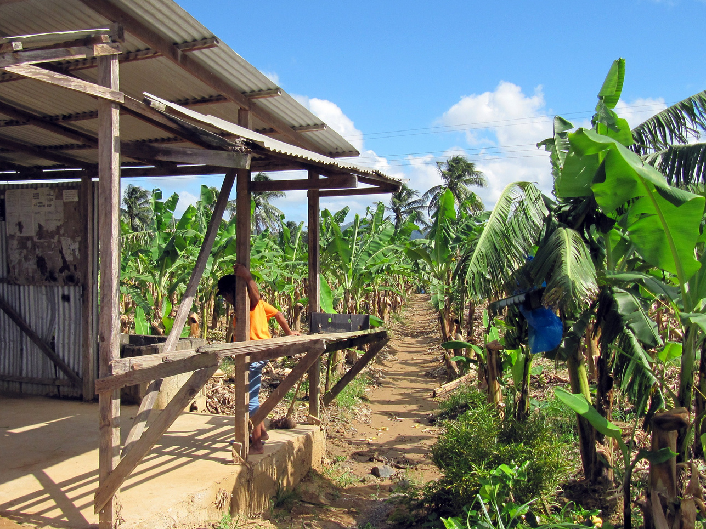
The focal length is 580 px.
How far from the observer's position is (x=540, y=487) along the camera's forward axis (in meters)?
4.83

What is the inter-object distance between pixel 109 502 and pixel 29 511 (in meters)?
0.70

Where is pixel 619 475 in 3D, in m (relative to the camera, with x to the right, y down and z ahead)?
(2.53, 2.00, 5.63)

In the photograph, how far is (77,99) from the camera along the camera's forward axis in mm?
5070

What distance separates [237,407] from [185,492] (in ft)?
3.16

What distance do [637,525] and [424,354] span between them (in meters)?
11.0

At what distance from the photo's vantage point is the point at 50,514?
4028mm

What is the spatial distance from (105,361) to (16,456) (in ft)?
7.36

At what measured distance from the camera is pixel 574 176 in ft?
14.0

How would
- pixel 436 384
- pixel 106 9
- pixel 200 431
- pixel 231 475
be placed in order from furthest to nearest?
pixel 436 384 → pixel 200 431 → pixel 231 475 → pixel 106 9

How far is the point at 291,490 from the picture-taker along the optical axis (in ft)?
19.4

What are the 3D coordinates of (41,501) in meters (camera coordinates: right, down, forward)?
(-2.29, 1.75, 4.19)

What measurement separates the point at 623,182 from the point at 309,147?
3.99 meters

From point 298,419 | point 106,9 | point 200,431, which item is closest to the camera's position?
point 106,9

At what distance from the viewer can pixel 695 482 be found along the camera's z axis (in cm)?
407

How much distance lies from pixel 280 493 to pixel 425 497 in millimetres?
1436

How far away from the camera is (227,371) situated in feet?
32.7

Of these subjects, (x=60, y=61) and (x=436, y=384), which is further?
(x=436, y=384)

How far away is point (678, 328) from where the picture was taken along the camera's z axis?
28.0 ft

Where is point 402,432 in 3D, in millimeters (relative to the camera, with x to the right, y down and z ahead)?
(749, 2541, 8834)

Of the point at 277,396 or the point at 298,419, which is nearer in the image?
the point at 277,396

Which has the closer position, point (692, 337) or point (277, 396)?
point (692, 337)

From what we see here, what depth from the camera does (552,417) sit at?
25.7 ft
